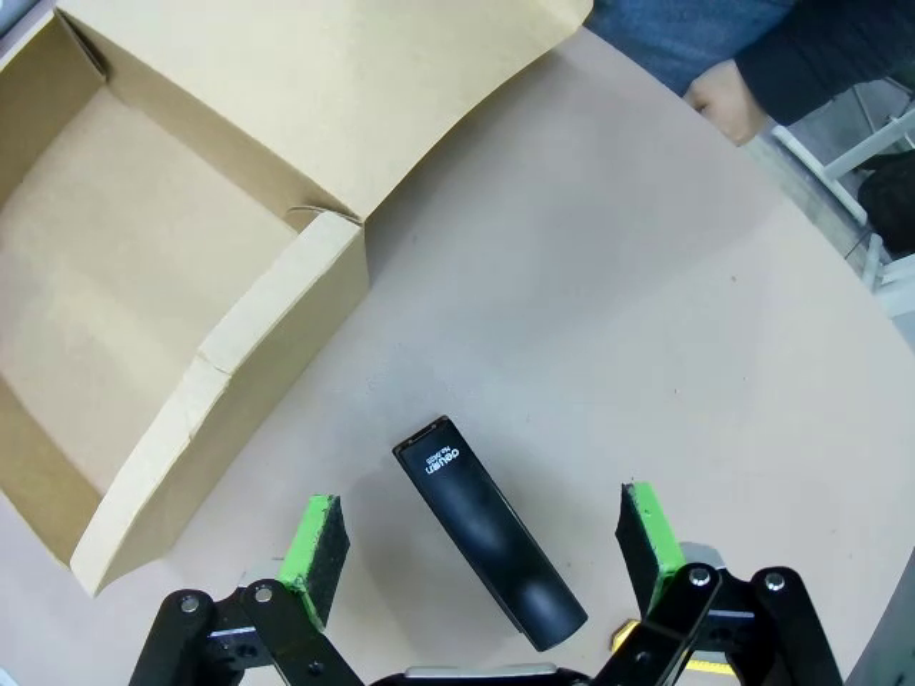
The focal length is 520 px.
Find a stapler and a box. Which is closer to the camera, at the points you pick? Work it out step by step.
Stapler: pixel (486, 533), depth ≈ 21.1 cm
Box: pixel (188, 286), depth ≈ 25.1 cm
Depths: 21.1 < 25.1
Closer: stapler
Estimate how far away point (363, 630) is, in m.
0.238
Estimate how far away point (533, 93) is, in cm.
29.3
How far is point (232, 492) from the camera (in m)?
0.240
